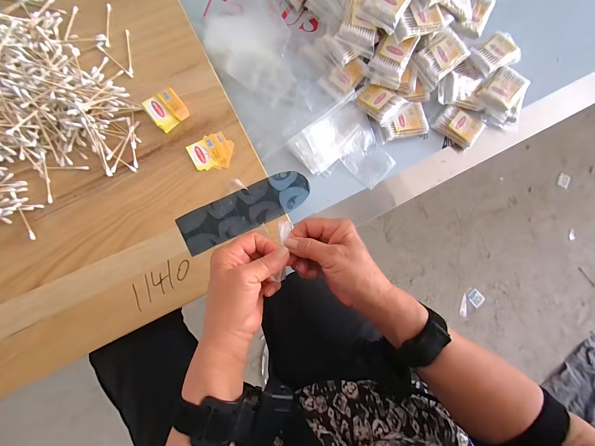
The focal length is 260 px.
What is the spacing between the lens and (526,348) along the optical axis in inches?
34.62

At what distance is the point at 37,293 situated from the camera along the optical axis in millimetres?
352

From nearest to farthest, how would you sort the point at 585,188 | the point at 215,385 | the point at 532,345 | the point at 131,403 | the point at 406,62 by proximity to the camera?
the point at 215,385
the point at 131,403
the point at 406,62
the point at 532,345
the point at 585,188

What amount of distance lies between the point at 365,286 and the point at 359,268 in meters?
0.018

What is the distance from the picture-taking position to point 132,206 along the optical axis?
0.376 meters

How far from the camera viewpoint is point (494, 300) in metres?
0.911

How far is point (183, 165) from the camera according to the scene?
380mm

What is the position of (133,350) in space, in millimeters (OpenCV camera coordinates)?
(-217, 169, 349)

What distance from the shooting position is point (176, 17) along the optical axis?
1.344ft

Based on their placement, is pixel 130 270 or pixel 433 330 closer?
pixel 433 330

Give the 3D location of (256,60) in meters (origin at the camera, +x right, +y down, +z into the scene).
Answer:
(-0.070, -0.274, 0.445)

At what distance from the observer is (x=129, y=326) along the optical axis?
0.353m

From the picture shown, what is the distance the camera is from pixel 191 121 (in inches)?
15.52

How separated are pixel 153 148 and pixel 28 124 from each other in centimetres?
15.1

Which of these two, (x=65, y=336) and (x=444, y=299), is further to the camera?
(x=444, y=299)

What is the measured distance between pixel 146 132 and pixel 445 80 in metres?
0.489

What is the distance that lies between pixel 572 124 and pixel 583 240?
432 millimetres

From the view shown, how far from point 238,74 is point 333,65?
159 millimetres

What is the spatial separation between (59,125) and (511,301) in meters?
1.257

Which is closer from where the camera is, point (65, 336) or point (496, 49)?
point (65, 336)

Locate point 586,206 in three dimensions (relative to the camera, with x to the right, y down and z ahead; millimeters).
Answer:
(1065, -62, 972)

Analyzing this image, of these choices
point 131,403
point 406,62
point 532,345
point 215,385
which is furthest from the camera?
point 532,345

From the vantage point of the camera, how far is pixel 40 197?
368 mm
